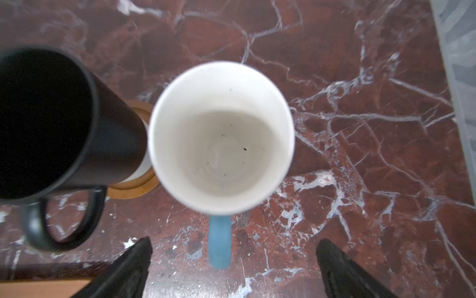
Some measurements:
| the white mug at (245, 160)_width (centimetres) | 8 |
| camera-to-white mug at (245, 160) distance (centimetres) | 20 |
